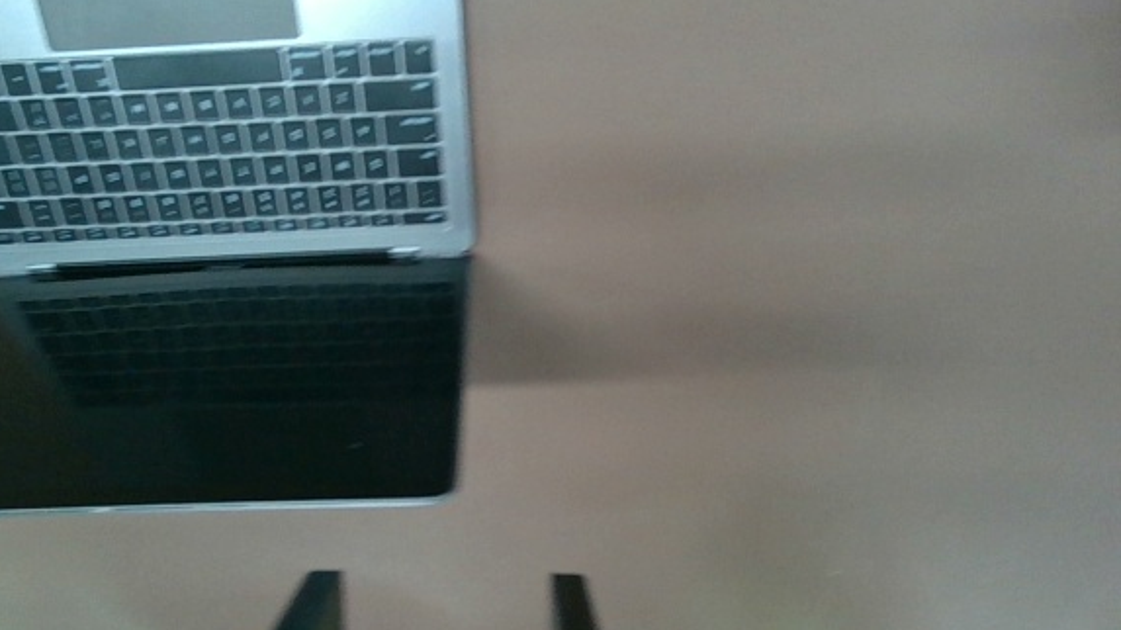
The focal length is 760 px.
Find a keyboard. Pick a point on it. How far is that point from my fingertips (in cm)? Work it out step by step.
Where the fingertips would meet: at (450, 615), depth ≈ 16.4 cm
Keyboard: at (227, 141), depth ≈ 42.1 cm
Ahead = object depth - fingertip depth = 42.1 - 16.4 = 25.7 cm
Right of the fingertips ≈ -14.1 cm
Down from the fingertips ≈ -17.0 cm
Distance = √(ahead² + right² + down²) = √(25.7² + (-14.1)² + (-17.0)²) = 33.9 cm
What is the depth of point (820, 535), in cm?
54.8
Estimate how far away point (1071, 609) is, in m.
0.579
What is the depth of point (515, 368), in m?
0.490
